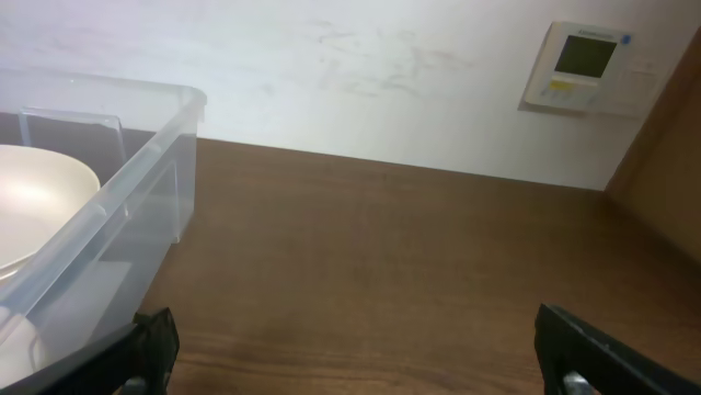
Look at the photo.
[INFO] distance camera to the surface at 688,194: 533 mm
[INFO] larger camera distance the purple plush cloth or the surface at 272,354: Purple plush cloth not found
